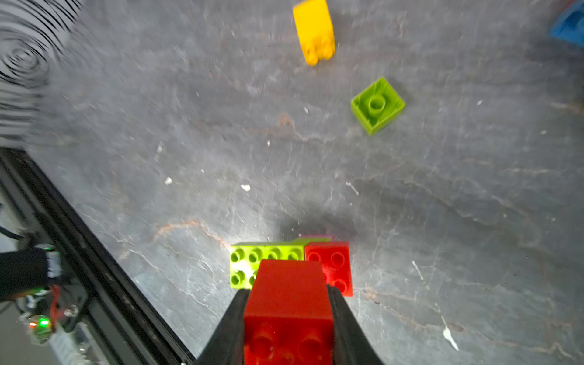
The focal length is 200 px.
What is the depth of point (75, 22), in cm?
38.1
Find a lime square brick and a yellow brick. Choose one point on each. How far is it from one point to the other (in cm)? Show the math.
Lime square brick: at (378, 105), depth: about 18.4 cm
Yellow brick: at (311, 12), depth: about 19.5 cm
Offset in the image plane: about 10.6 cm
Depth offset = 19.5 - 18.4 = 1.1 cm
Total distance = sqrt(offset in the image plane^2 + depth offset^2) = sqrt(10.6^2 + 1.1^2) = 10.7 cm
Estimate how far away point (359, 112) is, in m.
0.181
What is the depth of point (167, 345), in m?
0.257
